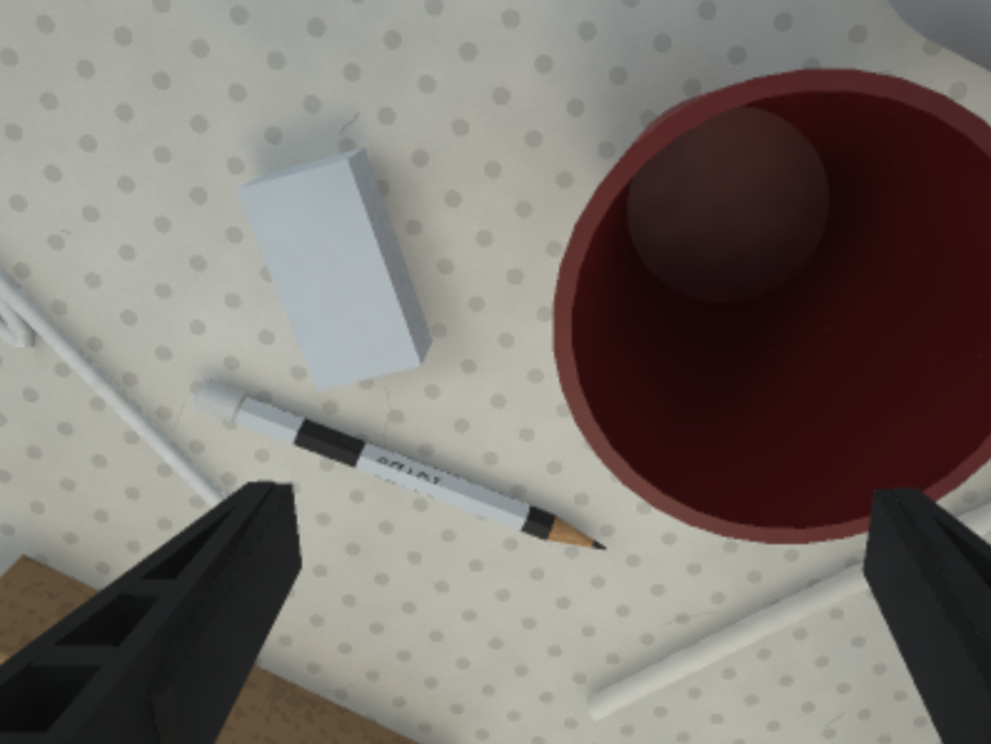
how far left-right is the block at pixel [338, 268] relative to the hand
left: 5.7cm

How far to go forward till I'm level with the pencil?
roughly 9.1cm

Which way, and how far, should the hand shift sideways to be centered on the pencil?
left: 5.3cm

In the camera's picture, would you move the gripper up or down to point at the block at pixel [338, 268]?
up

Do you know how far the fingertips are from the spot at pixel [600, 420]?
roughly 2.0cm

